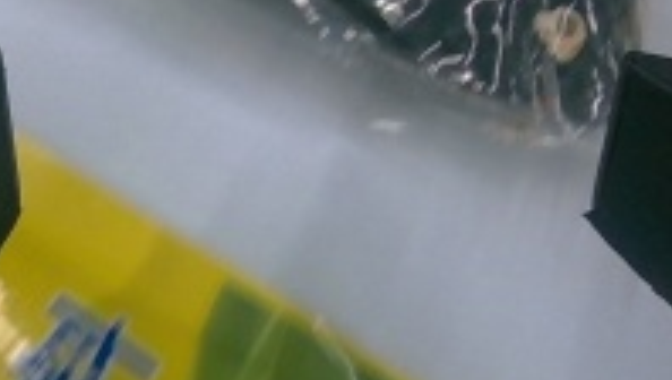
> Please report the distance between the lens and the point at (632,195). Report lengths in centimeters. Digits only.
9.5
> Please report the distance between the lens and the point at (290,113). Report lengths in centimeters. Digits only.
16.9
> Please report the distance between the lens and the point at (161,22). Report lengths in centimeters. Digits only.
16.9
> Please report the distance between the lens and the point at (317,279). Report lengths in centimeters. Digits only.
15.3
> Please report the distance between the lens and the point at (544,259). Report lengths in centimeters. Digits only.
17.1
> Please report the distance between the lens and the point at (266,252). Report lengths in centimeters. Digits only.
15.2
